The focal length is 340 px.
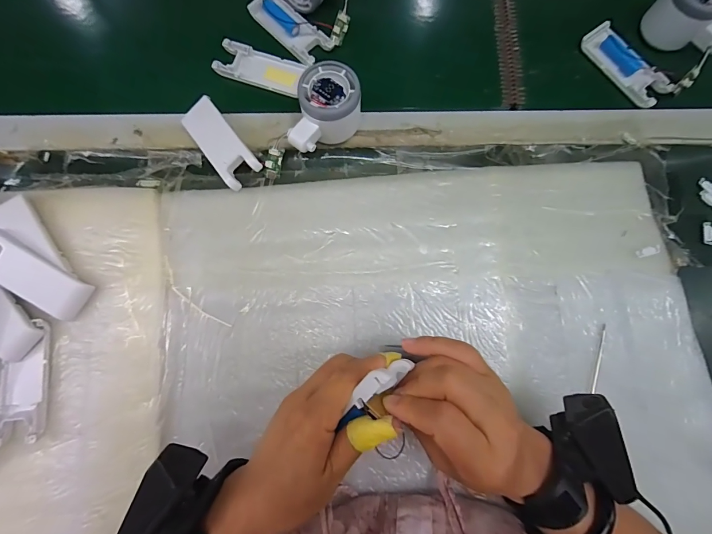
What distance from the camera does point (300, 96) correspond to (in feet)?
1.059

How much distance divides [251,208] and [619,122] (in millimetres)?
401

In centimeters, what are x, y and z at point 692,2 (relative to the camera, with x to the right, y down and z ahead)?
(34.3, -27.0, 34.8)

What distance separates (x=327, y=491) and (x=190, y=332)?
19.6cm

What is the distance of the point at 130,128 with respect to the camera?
369 mm

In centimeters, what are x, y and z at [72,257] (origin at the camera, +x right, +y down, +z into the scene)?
(-27.3, -0.9, 32.9)

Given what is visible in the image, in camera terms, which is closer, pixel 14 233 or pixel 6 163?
pixel 14 233

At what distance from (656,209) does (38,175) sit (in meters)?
0.640

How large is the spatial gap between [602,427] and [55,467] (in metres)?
0.444

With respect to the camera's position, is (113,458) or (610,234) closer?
(113,458)

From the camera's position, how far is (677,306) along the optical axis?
324 millimetres

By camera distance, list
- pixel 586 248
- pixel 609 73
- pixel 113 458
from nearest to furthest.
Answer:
1. pixel 113 458
2. pixel 586 248
3. pixel 609 73

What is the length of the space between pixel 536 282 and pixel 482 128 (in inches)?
6.74

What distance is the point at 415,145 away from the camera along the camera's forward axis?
1.178ft

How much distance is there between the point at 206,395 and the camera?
1.043 feet

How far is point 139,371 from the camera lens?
0.314 metres

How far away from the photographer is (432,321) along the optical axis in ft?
1.084

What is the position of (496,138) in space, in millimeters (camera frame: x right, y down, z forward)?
(149, -136, 362)

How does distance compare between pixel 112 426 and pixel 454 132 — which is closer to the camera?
pixel 112 426

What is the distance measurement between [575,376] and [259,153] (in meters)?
0.379

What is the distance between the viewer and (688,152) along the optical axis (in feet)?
1.207

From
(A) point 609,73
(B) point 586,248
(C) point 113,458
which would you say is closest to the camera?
(C) point 113,458

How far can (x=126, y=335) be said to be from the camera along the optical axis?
0.319 meters
